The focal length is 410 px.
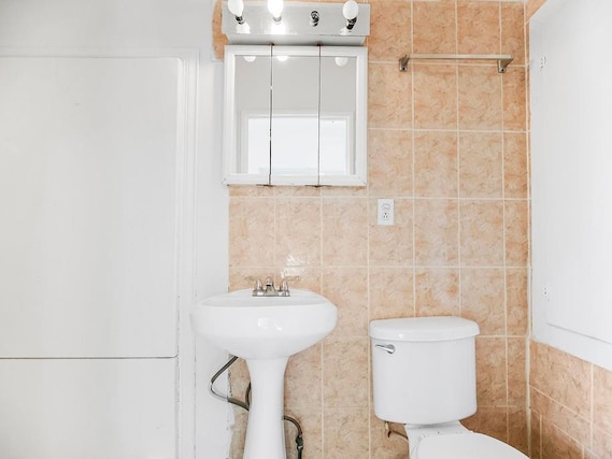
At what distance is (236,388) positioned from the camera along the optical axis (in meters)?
1.59

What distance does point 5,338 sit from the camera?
4.97 feet

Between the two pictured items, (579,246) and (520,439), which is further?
(520,439)

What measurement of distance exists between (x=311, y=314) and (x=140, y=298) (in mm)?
710

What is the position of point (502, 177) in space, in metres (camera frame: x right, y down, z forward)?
(0.79, -0.21, 1.67)

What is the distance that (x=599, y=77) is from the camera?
127 cm

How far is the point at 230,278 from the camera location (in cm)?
160

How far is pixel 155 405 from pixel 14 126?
117cm

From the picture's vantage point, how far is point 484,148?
1673 mm

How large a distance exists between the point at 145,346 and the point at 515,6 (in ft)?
6.51

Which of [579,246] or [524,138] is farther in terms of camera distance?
[524,138]

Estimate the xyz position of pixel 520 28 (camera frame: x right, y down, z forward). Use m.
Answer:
(0.87, -0.82, 1.69)

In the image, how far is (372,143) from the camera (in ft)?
5.41

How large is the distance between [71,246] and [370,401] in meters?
1.28

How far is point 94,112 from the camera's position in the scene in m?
1.55

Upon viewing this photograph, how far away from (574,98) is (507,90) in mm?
331

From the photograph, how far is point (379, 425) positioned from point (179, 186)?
1207 millimetres

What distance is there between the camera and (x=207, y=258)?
160 cm

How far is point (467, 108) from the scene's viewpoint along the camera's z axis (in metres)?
1.67

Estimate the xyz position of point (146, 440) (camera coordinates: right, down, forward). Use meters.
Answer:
(-0.59, 0.79, 1.53)
